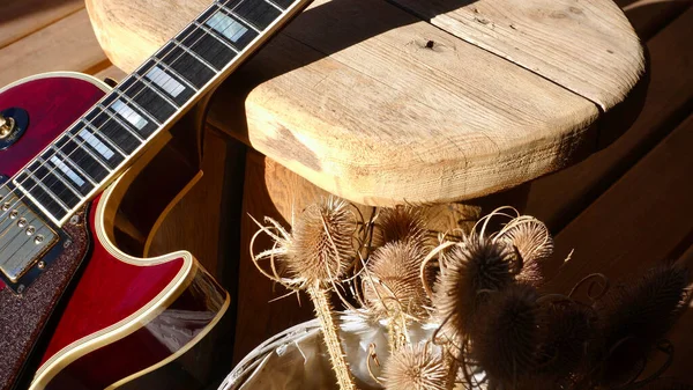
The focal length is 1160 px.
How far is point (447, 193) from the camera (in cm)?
103.9
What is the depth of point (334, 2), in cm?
122.0
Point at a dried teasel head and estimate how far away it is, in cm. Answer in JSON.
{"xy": [470, 281], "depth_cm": 82.4}
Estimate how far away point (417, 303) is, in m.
0.982
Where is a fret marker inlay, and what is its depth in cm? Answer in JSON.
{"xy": [226, 27], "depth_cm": 111.5}
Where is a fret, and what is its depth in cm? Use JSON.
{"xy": [147, 100], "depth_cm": 110.3}
